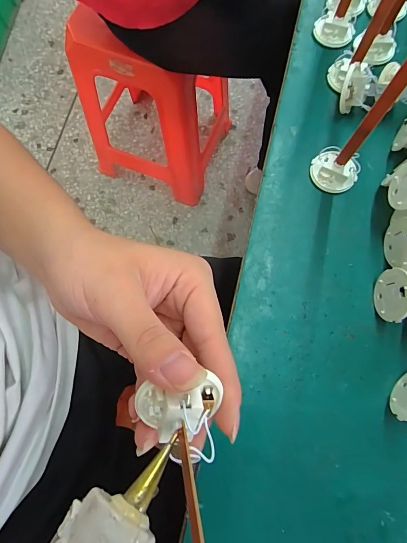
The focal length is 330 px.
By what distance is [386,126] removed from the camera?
0.304 meters

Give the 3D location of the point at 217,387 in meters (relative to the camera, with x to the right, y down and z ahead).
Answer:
(0.006, 0.051, 0.144)

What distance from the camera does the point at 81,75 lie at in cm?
74.8

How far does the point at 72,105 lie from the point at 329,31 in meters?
1.137

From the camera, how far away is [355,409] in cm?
23.9

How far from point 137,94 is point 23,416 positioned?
3.952 feet

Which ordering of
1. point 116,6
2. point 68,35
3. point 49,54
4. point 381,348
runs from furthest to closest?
point 49,54 → point 68,35 → point 116,6 → point 381,348

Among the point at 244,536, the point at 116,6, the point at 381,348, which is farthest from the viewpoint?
the point at 116,6

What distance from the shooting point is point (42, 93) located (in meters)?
1.222

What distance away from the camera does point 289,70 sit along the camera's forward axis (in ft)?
1.043

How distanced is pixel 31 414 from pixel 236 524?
0.194m

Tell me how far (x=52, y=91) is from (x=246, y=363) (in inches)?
53.87

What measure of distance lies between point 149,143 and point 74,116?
0.302 m

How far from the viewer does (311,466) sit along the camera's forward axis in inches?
8.98

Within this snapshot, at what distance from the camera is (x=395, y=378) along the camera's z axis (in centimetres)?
24.4

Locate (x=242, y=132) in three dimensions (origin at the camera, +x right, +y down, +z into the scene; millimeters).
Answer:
(141, -502, 1187)

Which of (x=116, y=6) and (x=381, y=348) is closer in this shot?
(x=381, y=348)

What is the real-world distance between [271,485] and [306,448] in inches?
1.39

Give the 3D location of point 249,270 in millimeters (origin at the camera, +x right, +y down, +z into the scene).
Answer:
(38, -1, 266)

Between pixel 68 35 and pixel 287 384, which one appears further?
pixel 68 35

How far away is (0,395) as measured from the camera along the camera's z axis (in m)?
0.278

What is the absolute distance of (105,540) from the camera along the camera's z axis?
0.333 feet

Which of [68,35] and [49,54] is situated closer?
[68,35]
